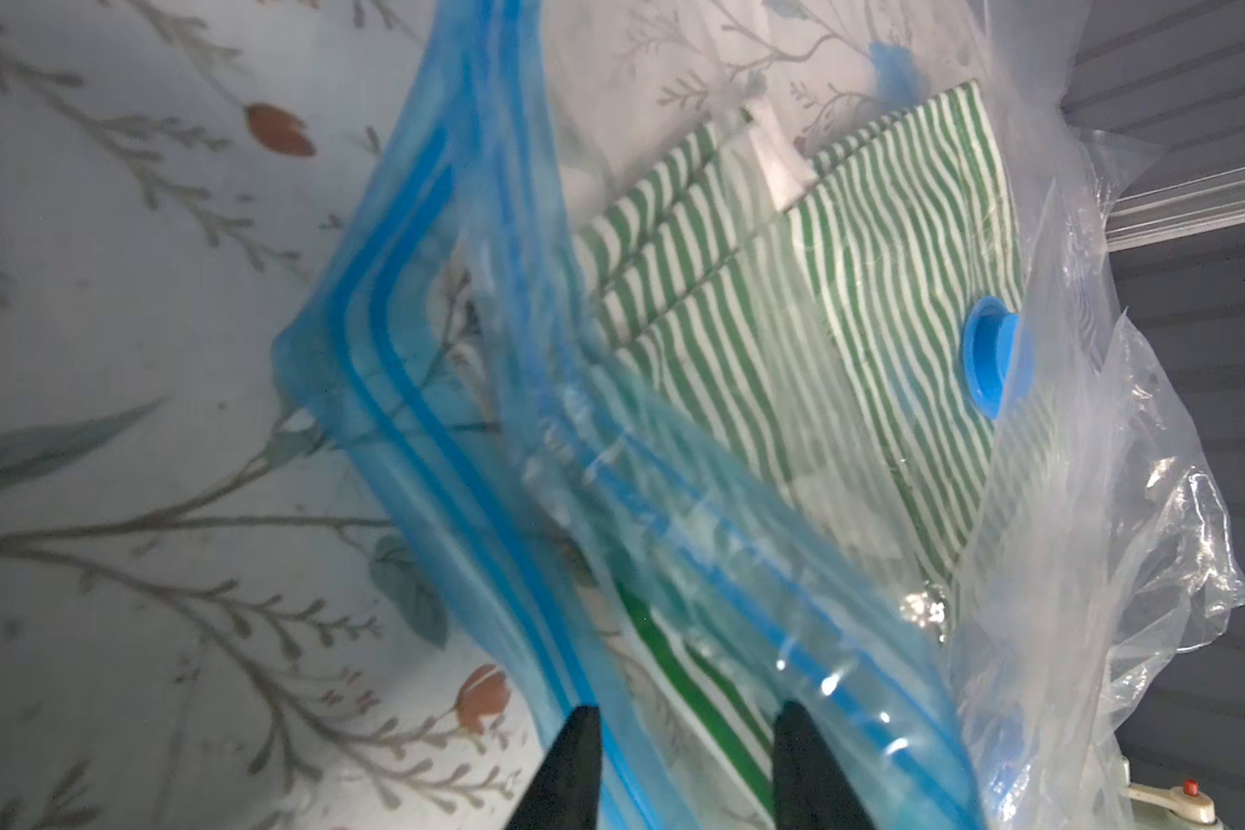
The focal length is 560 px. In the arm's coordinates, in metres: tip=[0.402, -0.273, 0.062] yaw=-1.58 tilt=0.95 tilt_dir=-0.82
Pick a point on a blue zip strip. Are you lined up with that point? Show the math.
Blue zip strip: pixel (421, 400)
Going straight down, the gripper lands at: (550, 678)
Gap right in the picture ≈ -0.031 m
Gap up in the picture ≈ 0.055 m
Picture right, in the arm's axes = (cos(yaw), sin(yaw)) = (cos(-1.58), sin(-1.58)) = (-0.009, -1.000)
Picture up, in the arm's axes = (-sin(yaw), cos(yaw)) = (1.000, -0.009)
Move = gap right × picture right + gap up × picture up = -0.031 × (-0.009, -1.000) + 0.055 × (1.000, -0.009) = (0.055, 0.031) m
Target = tip + move = (0.402, -0.273) + (0.055, 0.031) = (0.457, -0.242) m
Length of the move = √(0.055² + 0.031²) = 0.063 m
Lined up (within 0.02 m)? 0.063 ≥ 0.02, so no
